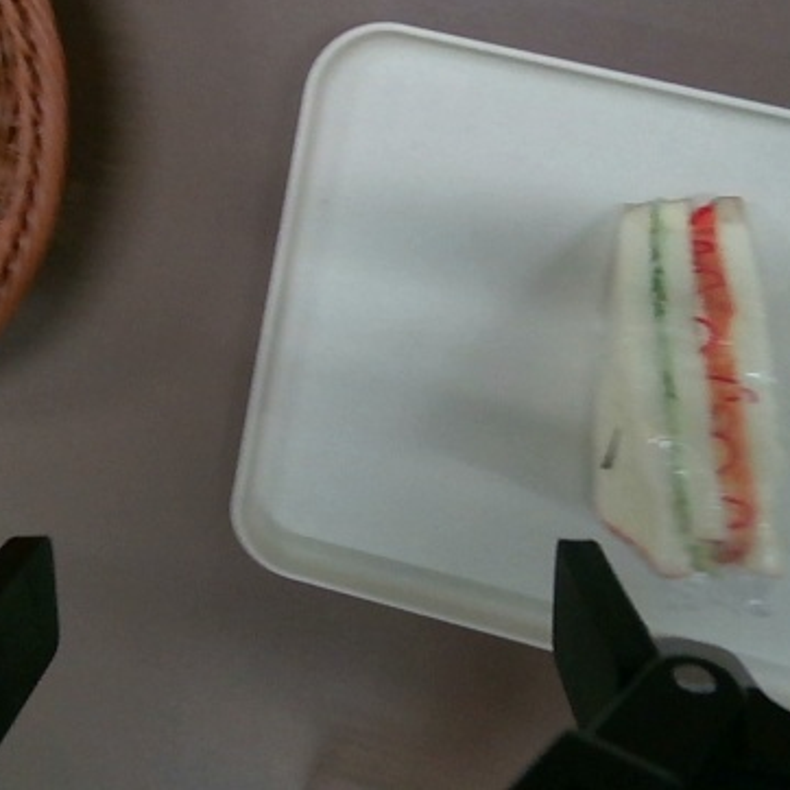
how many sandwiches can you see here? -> there's just one sandwich.
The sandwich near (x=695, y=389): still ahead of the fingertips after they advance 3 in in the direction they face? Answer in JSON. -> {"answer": true}
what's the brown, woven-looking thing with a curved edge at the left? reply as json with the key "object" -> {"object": "basket"}
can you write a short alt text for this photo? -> a wrapped sandwich sits on a white tray, with part of a brown basket and a dark gripper at the edges.
